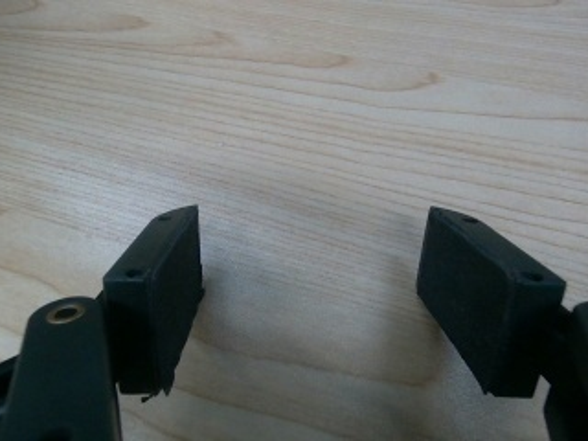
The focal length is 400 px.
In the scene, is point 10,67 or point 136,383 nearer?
point 136,383

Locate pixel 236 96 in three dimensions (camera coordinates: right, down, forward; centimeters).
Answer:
(-2.1, -4.4, 14.1)

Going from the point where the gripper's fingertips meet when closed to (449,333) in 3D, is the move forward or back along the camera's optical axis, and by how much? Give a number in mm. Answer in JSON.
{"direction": "back", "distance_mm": 31}

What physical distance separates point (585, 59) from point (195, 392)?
17.9cm

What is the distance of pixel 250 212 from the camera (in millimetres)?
118

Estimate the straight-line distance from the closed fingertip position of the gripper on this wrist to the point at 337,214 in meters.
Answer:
0.015

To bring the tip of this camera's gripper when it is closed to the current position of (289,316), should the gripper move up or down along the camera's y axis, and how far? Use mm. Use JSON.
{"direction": "down", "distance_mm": 18}

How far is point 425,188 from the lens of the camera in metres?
0.124

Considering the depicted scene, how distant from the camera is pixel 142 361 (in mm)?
66

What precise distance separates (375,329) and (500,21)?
0.142 m

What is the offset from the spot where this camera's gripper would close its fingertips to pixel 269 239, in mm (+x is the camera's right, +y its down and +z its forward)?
(-9, -1, 1)

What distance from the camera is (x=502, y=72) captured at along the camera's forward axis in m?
0.152

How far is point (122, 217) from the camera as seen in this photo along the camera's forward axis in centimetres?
11.5

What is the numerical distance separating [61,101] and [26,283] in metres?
0.069

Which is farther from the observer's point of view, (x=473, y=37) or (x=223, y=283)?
(x=473, y=37)

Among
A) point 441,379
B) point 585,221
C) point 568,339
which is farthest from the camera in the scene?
point 585,221

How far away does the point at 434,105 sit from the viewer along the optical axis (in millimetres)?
142

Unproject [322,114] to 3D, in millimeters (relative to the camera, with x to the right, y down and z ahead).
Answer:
(10, -36, 138)

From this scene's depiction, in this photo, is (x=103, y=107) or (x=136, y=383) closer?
(x=136, y=383)

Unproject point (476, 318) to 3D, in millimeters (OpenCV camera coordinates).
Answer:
(33, 18, 74)

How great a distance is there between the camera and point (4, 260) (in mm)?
107

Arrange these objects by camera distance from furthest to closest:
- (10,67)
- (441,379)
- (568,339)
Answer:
(10,67) > (441,379) > (568,339)

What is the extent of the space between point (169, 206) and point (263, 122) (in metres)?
0.043

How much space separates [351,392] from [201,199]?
0.221 ft

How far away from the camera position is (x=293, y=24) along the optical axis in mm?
162

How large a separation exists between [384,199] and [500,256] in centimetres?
5.3

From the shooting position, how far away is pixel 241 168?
0.413ft
